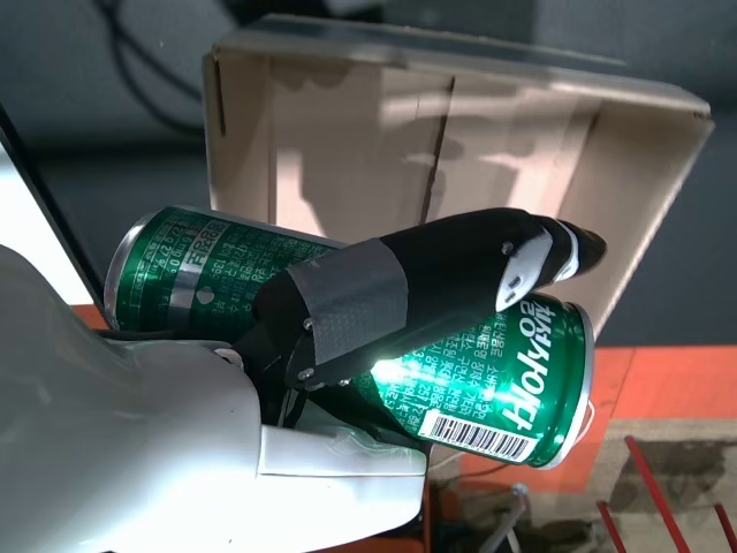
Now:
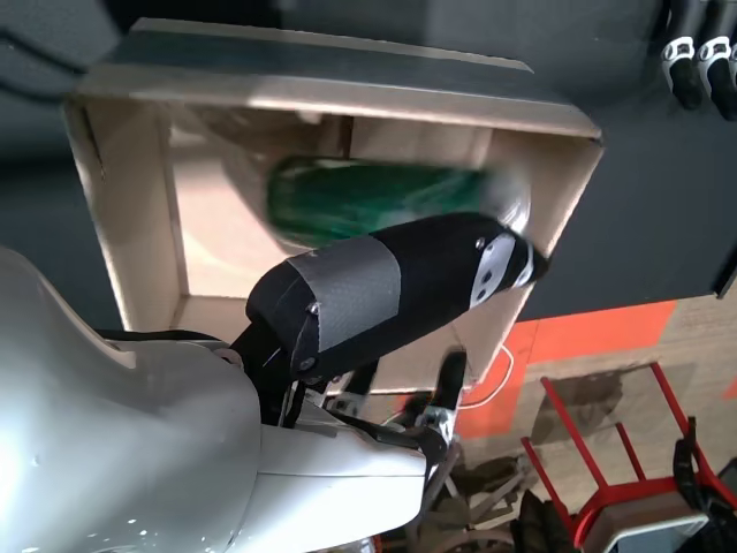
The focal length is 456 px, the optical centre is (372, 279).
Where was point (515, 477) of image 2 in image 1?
[586, 545]
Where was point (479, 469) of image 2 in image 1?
[546, 529]
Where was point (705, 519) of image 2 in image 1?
out of view
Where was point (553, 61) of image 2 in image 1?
[663, 65]
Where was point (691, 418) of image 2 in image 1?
out of view
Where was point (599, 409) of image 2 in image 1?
[694, 484]
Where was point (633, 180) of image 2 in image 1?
out of view
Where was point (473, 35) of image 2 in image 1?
[579, 37]
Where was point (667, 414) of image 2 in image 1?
out of view
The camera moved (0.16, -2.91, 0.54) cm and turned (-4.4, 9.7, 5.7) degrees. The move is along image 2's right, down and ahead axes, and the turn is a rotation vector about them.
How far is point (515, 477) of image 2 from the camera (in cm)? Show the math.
Match in image 1: (586, 545)
Lens distortion: small
With the camera's turn undone = (586, 545) rotated by (4.4, -9.7, -5.7) degrees = (513, 469)
Parallax in y = 469 - 477 = -8 px, too small to triangulate
Estimated depth ≈ 201.2 cm
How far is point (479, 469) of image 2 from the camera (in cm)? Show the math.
Match in image 1: (546, 529)
Lens distortion: small
With the camera's turn undone = (546, 529) rotated by (4.4, -9.7, -5.7) degrees = (478, 461)
Parallax in y = 461 - 469 = -8 px, too small to triangulate
Estimated depth ≈ 204.1 cm
